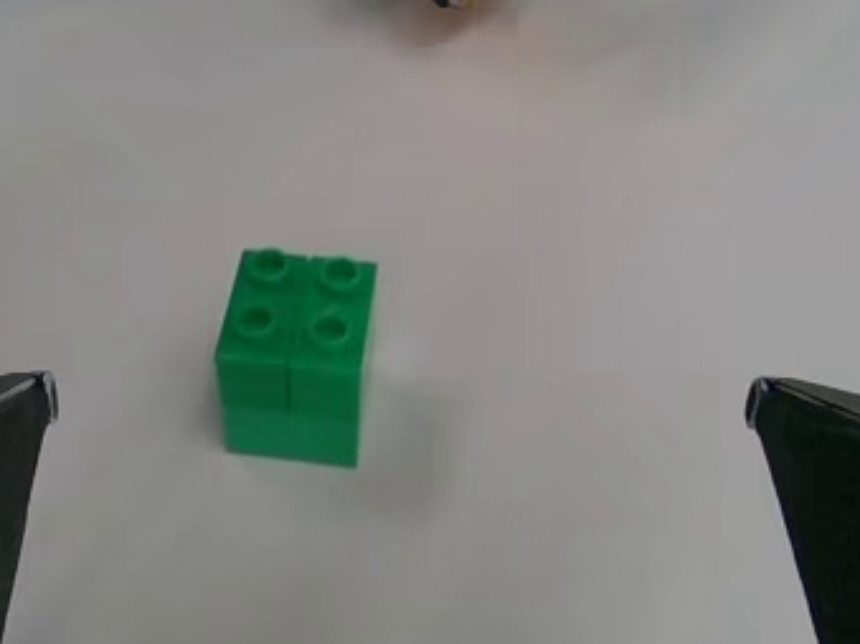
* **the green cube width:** 3 centimeters.
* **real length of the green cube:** 4 centimeters.
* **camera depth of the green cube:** 19 centimeters.
